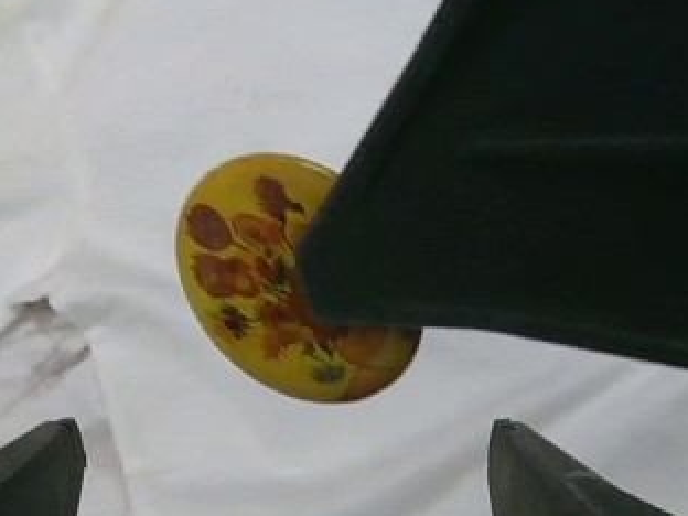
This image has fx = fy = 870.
is the spot at pixel <60, 27> more distant from the lens than the spot at pixel <461, 117>
A) No
B) Yes
B) Yes
Estimate how far the spot at pixel <411, 320> lies from the spot at pixel <464, 188> in the physical scene.
A) 2.2 centimeters
B) 1.0 centimeters
A) 2.2 centimeters
The spot at pixel <95, 323> is how far from the spot at pixel <25, 391>?
A) 4.7 centimeters
B) 2.6 centimeters
A) 4.7 centimeters
